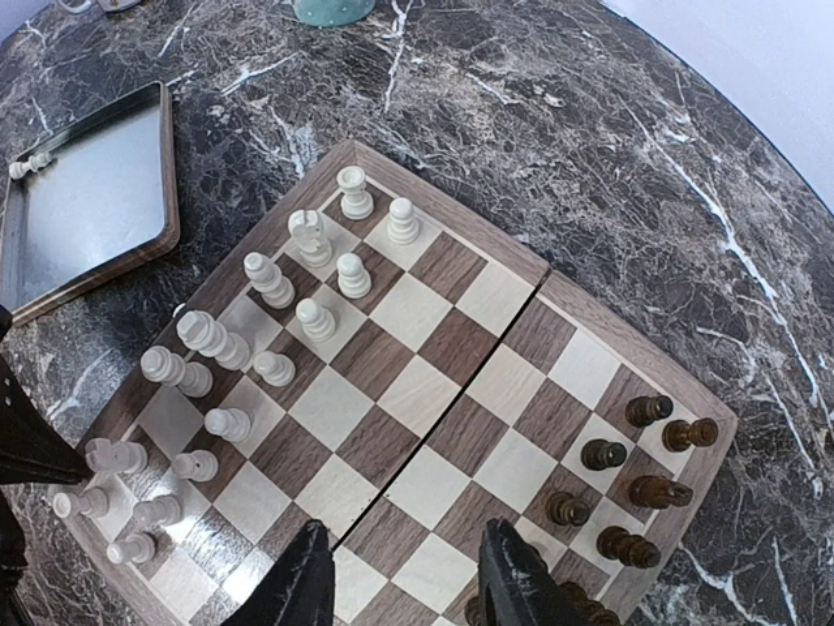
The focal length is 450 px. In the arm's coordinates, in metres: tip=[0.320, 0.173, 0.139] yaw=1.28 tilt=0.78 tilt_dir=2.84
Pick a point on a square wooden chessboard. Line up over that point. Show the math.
Square wooden chessboard: at (459, 390)
Where the gripper would land: (405, 502)
Gap right in the image ≈ 0.026 m
Gap up in the image ≈ 0.053 m
Image right, in the arm's axes = (cos(yaw), sin(yaw)) = (cos(1.28), sin(1.28)) = (0.287, 0.958)
Image up, in the arm's axes = (-sin(yaw), cos(yaw)) = (-0.958, 0.287)
Move = gap right × image right + gap up × image up = 0.026 × (0.287, 0.958) + 0.053 × (-0.958, 0.287) = (-0.043, 0.040) m
Goal = tip + move = (0.320, 0.173) + (-0.043, 0.040) = (0.277, 0.213) m
Length of the move = √((-0.043)² + 0.040²) = 0.059 m
Lined up before moving (within 0.02 m)? 0.059 ≥ 0.02, so no
